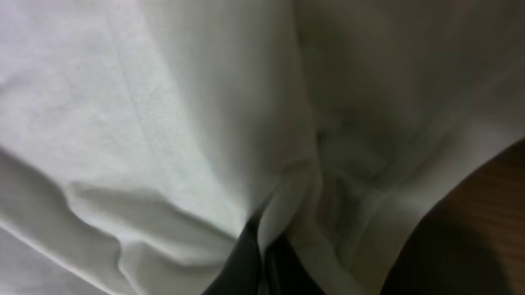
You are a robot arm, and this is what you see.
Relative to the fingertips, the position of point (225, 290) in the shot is lower.
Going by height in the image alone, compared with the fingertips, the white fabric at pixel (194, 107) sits higher.
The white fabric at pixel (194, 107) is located 55 mm from the end effector's fingertips.
